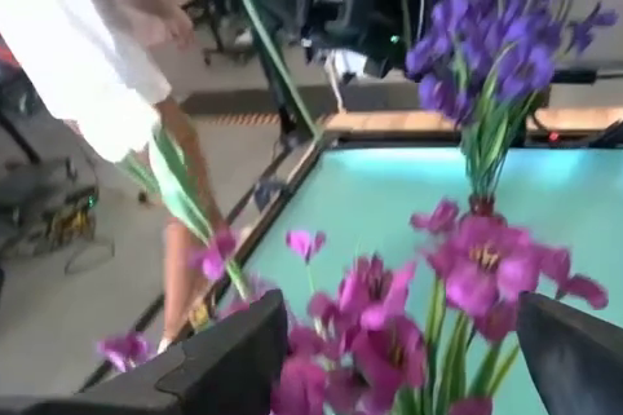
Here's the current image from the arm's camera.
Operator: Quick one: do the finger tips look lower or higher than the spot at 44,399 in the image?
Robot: The finger tips are higher in the image.
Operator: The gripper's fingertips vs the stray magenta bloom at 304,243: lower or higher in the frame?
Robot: The gripper's fingertips are lower in the frame.
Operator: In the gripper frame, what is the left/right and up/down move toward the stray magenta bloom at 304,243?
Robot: Move the gripper 4.9 centimeters left and 3.7 centimeters down.
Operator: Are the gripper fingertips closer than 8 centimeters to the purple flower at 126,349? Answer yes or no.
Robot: no
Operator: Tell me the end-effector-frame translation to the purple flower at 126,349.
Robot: Using the gripper's own axes, the move from the fingertips to the purple flower at 126,349 is 14.3 centimeters left, 8.1 centimeters down and 9.7 centimeters forward.
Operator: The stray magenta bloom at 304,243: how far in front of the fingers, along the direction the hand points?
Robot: The stray magenta bloom at 304,243 is 14.6 centimeters ahead.
